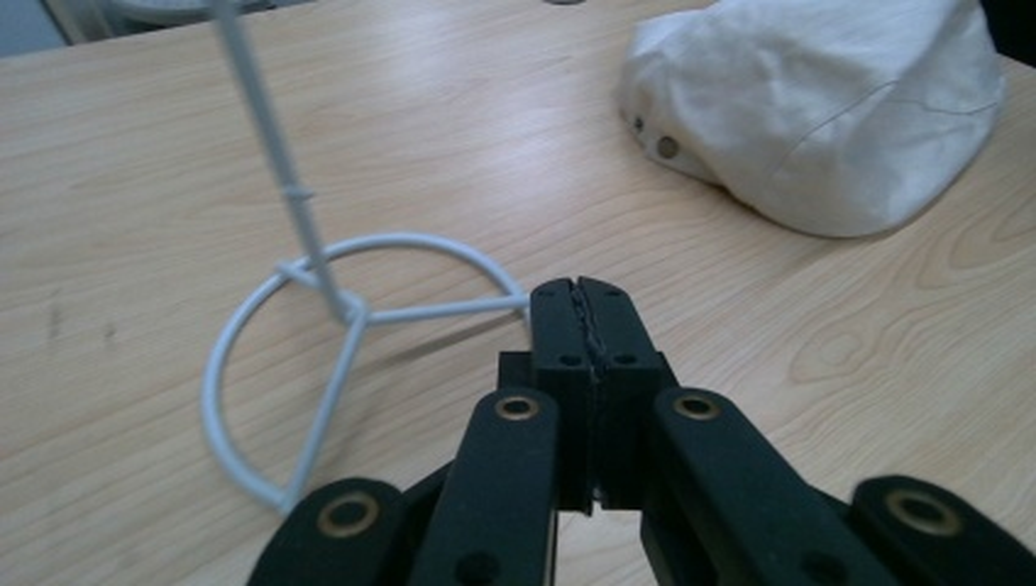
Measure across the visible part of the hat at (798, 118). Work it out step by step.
Actual span ≈ 22.3 cm
Opposite edges: (626, 118), (995, 118)
Span in the image = 995 - 626 = 369 px
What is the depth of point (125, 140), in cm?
31.6
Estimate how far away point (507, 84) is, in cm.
37.0
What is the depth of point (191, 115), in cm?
33.5
